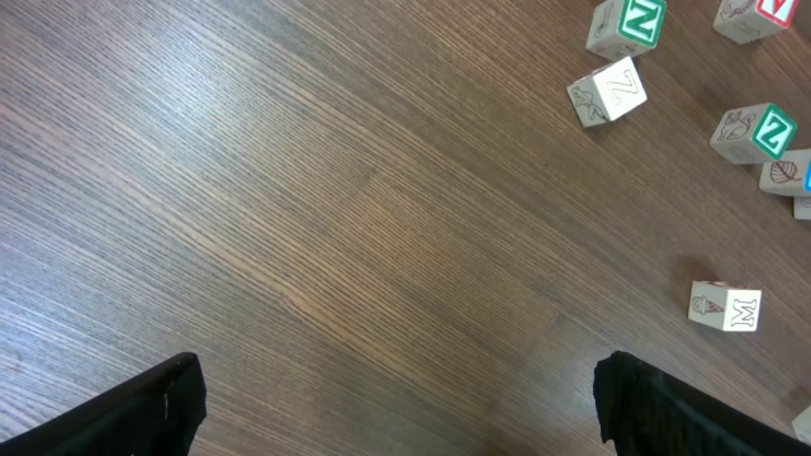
Right now, the pale cube @ 725,304 is 293 millimetres from the gripper tips.
